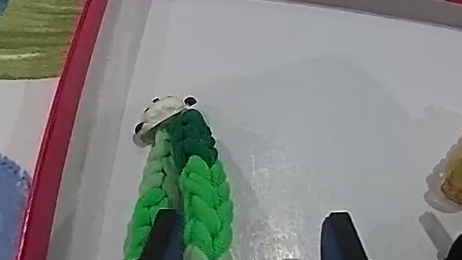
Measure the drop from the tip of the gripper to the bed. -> 1.8 centimeters
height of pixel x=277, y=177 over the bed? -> 0.0 centimeters
